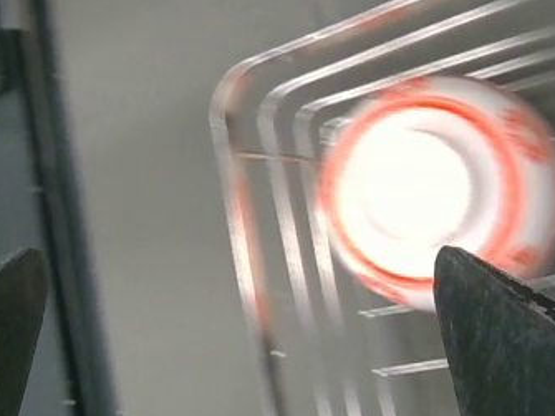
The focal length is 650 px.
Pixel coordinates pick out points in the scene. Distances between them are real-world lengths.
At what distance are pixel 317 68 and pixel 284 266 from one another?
11.6 cm

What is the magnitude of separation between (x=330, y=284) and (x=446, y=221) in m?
0.122

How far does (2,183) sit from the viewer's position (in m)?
0.472

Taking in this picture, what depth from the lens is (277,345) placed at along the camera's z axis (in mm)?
379

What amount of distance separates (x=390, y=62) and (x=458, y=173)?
0.399 ft

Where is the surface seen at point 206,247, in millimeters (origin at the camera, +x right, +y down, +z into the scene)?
(-44, 24, 401)

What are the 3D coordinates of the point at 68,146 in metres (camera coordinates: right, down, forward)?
(-0.149, -0.044, 0.455)

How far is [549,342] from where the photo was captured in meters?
0.094

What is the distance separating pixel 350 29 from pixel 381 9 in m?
0.021

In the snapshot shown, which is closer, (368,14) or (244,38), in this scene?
(368,14)

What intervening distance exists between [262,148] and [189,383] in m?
0.151

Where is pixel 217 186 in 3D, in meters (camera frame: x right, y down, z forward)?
(-0.037, -0.014, 0.400)

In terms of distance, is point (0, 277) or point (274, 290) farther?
point (274, 290)

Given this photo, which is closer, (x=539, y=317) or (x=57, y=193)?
(x=539, y=317)

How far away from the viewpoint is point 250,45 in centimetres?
39.4

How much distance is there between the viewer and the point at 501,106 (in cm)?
27.5

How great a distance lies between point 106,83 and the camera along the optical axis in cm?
44.1

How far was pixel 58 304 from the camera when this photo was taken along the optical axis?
1.481 feet

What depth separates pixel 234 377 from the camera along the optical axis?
39.0 centimetres

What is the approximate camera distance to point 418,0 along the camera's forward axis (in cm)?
35.0

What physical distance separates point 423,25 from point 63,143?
0.261 meters

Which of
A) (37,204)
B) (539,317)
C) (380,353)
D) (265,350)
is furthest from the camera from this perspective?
(37,204)

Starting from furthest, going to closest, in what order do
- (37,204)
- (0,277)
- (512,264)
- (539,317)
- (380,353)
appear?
1. (37,204)
2. (380,353)
3. (512,264)
4. (0,277)
5. (539,317)
